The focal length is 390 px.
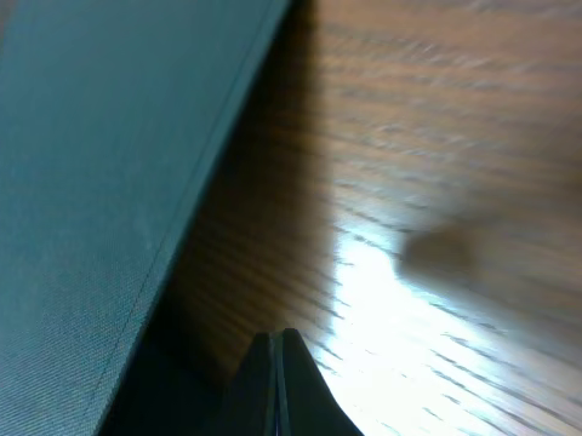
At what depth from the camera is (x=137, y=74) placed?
0.419ft

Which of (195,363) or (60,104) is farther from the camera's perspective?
(195,363)

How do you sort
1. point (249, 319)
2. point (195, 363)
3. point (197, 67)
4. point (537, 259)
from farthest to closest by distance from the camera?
1. point (195, 363)
2. point (249, 319)
3. point (197, 67)
4. point (537, 259)

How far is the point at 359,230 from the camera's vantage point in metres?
0.113

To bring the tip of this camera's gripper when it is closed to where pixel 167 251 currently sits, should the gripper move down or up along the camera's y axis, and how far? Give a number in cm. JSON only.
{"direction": "up", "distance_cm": 2.6}

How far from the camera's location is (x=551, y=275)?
0.282 feet

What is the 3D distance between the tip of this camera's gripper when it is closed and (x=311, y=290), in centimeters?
3.7

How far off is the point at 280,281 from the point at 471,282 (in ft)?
0.201

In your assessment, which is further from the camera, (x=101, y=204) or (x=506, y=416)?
(x=101, y=204)

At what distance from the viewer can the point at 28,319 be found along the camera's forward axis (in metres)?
0.123

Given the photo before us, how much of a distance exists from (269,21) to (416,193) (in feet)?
0.198

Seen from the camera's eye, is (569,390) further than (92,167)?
No

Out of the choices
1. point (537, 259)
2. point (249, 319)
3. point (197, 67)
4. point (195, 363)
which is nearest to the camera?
point (537, 259)

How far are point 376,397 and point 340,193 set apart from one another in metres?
0.063

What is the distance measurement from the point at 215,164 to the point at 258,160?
32 millimetres

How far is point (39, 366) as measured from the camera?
114 millimetres

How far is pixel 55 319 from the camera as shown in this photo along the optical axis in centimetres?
11.6

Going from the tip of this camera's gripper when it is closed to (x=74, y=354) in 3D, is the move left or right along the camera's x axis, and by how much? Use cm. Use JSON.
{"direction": "left", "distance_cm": 5.6}

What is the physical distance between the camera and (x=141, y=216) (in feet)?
0.355

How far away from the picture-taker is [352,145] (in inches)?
4.29

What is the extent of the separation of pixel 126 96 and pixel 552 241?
0.413ft

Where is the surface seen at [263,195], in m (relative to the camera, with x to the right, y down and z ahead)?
(-0.009, -0.008, 0.133)

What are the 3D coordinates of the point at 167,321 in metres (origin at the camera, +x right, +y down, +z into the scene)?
(-0.059, 0.050, 0.186)

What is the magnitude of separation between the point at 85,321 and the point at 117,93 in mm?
75

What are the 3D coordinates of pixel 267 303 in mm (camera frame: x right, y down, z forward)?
(-9, 31, 142)

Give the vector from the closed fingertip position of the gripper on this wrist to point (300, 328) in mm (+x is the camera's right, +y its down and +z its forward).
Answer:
(8, 3, 39)

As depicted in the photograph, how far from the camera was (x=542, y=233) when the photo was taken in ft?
0.280
